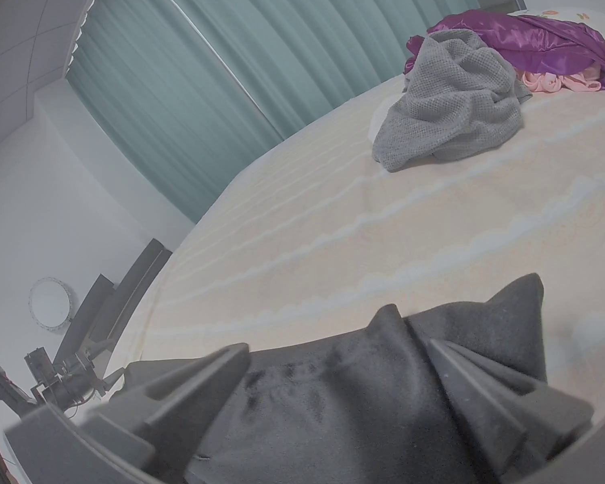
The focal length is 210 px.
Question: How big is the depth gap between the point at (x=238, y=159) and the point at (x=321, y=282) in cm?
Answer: 148.1 centimeters

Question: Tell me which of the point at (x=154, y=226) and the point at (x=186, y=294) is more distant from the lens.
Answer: the point at (x=154, y=226)

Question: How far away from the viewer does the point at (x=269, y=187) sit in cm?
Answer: 51.9 centimeters

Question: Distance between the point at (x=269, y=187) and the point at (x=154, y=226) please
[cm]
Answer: 219.3 centimeters

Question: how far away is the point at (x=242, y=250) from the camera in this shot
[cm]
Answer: 34.9 centimeters

